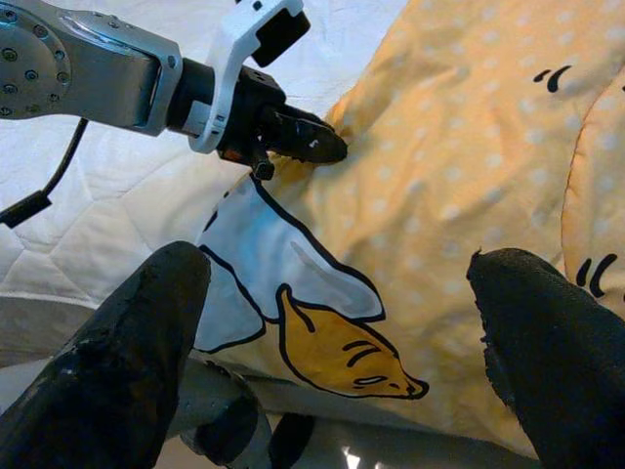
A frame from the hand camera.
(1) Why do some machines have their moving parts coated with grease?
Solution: Grease reduces friction and wear between parts that rub against each other.
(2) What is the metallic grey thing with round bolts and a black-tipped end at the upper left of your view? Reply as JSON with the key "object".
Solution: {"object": "robot arm"}
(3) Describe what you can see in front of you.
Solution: A yellow-orange fabric with pale dots and cartoon artwork lies over a white quilted surface. Another robot arm reaches in from the upper left, with its black gripper touching the edge of the fabric. Your own two dark gripper fingers show at the lower left and lower right.
(4) How far does the camera sit from the blanket @ <468, 176> (cm)? Spell it out.
Solution: twenty-six centimetres
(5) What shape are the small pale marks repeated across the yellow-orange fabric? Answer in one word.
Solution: Round
